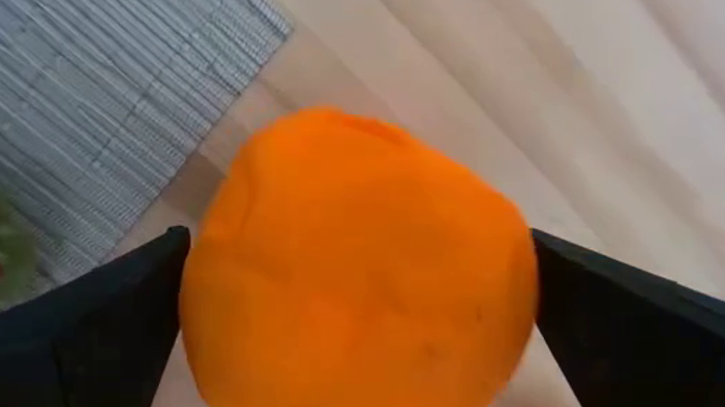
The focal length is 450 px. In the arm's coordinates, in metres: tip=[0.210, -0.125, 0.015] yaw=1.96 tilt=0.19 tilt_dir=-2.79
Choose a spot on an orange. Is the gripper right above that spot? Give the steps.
Orange: at (359, 285)
Going straight down, the gripper lands at: (361, 243)
Gap right in the picture ≈ -0.003 m
Gap up in the picture ≈ -0.001 m
Picture right, in the arm's axes = (cos(yaw), sin(yaw)) = (cos(1.96), sin(1.96)) = (-0.379, 0.925)
Picture up, in the arm's axes = (-sin(yaw), cos(yaw)) = (-0.925, -0.379)
Move = gap right · picture right + gap up · picture up = -0.003 · (-0.379, 0.925) + (-0.001) · (-0.925, -0.379) = (0.002, -0.002) m
New position = tip + move = (0.210, -0.125) + (0.002, -0.002) = (0.212, -0.127) m
Distance to move = √(0.002² + (-0.002)²) = 0.003 m
Lined up (within 0.02 m)? 0.003 < 0.02, so yes
